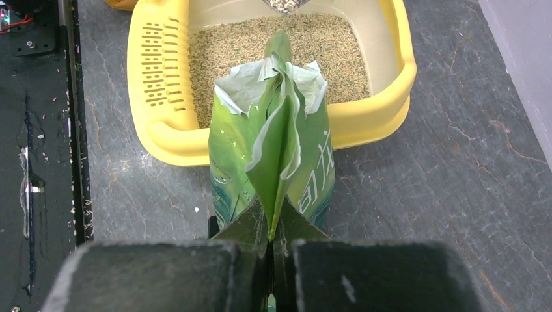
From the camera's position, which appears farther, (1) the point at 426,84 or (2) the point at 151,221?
(1) the point at 426,84

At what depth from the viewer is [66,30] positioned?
471mm

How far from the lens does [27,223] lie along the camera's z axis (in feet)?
1.297

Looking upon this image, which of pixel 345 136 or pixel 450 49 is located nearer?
pixel 345 136

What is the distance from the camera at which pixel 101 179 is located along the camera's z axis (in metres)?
0.418

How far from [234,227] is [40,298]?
45.2 centimetres

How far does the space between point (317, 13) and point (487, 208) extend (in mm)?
414

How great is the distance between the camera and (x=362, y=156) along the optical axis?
1.430ft

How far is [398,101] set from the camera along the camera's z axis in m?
0.304

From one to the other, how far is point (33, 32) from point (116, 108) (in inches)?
7.60

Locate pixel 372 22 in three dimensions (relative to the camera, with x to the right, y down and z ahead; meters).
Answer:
(0.148, -0.204, 0.422)

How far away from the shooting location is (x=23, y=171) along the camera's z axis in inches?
16.24

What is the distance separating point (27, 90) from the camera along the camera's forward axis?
1.449 feet

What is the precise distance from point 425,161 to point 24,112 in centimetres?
63.1

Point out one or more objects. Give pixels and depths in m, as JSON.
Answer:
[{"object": "box", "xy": [371, 120], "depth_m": 0.319}]

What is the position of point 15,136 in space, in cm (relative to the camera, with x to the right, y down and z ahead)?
(-39.6, -3.1, 42.4)

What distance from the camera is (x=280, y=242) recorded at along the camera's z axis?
0.251 feet
